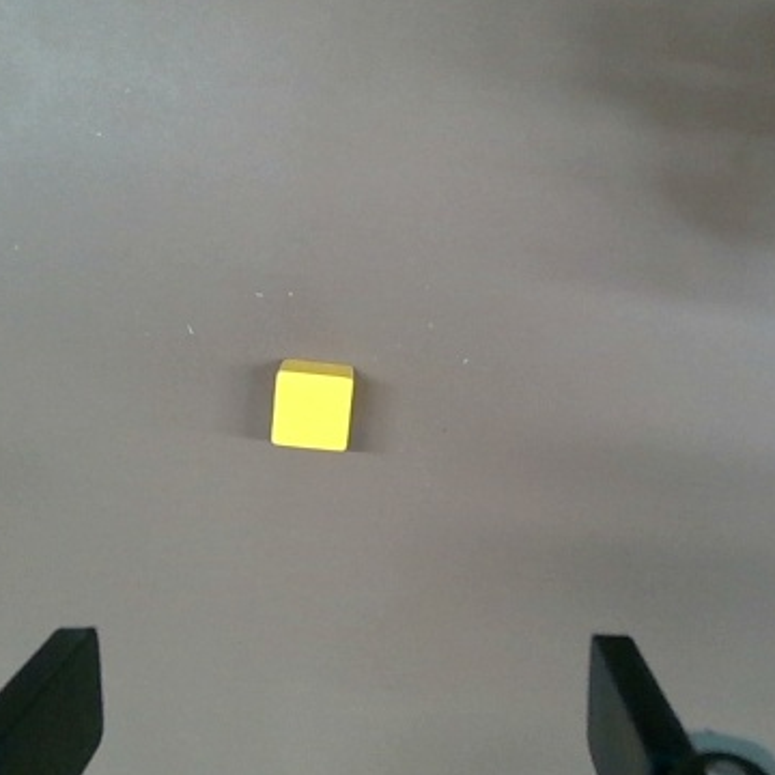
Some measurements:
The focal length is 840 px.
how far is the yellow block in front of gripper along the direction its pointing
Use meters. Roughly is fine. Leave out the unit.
0.36
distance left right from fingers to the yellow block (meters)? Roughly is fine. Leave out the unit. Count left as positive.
+0.05
